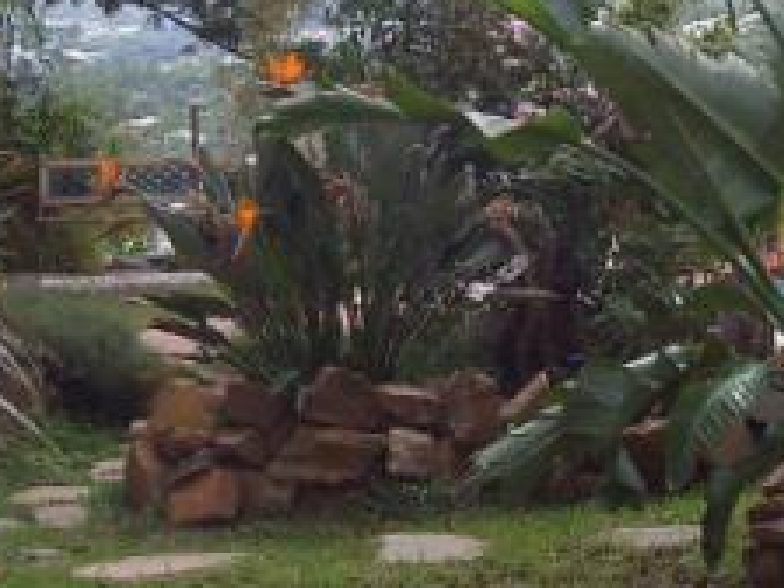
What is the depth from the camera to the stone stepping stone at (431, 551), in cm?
697.7
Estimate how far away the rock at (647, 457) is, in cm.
744.1
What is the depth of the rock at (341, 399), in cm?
771.9
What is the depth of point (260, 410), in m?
7.723
